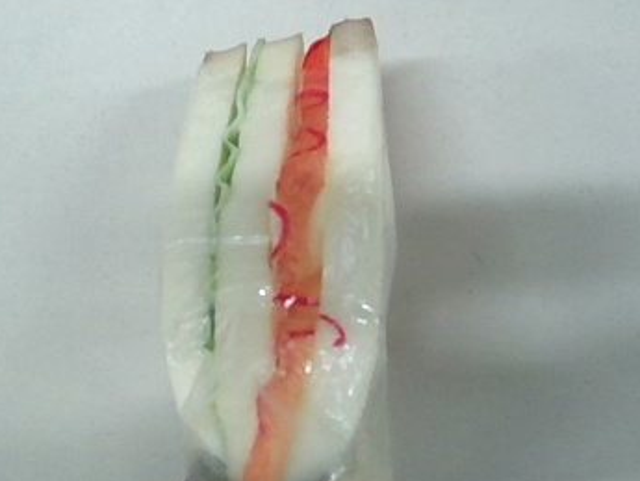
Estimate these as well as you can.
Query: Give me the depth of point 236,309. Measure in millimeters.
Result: 152 mm from the camera.
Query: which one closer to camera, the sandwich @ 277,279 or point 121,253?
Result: The sandwich @ 277,279 is nearer the lens.
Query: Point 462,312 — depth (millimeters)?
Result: Approximately 248 mm.
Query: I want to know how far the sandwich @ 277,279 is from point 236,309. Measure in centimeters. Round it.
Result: I get 1 cm.
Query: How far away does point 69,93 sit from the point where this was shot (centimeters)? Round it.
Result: Around 24 cm.
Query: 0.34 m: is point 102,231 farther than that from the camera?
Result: nope
